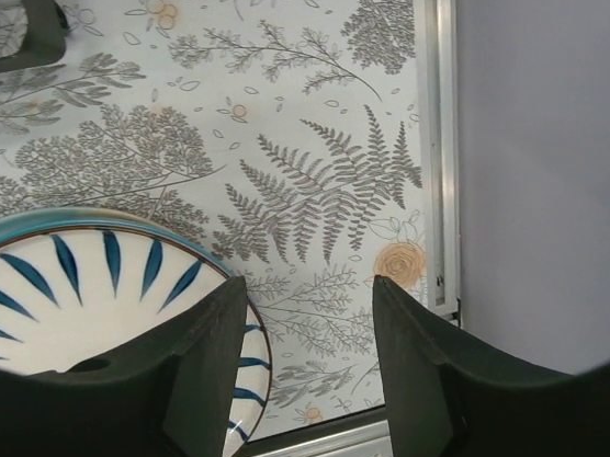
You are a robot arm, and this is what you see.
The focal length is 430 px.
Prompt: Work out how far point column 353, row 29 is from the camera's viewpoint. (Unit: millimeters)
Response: I'd say 265 millimeters.

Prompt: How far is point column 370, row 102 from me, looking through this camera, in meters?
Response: Looks like 0.281 meters.

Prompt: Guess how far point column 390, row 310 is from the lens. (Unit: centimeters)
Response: Around 11.4 centimeters.

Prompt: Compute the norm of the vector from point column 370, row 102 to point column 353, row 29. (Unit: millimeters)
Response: 46 millimeters or so.

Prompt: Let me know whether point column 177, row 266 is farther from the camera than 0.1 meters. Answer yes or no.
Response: yes

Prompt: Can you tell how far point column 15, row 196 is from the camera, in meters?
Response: Its depth is about 0.255 meters.

